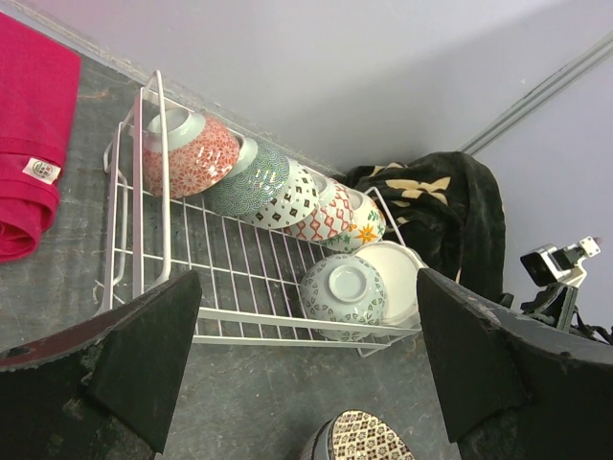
1. what sideways move puts the gripper in line with the red-and-white patterned bowl at column 330, row 219, in cm? Tell me briefly.
Just about 3.1 centimetres to the right.
2. how far is the red-lattice ceramic bowl at column 203, row 149 off the gripper centerline, left or right, in cm? Tell me briefly.
From here, 10.6 centimetres to the left.
3. How much does the wrist need to advance for the fingertips to be even with the red-lattice ceramic bowl at column 203, row 149, in cm? Tell me briefly.
Approximately 22.5 centimetres.
4. please estimate depth for the red-and-white patterned bowl at column 330, row 219
(Unit: cm) Tell me briefly.
About 52.4 centimetres from the camera.
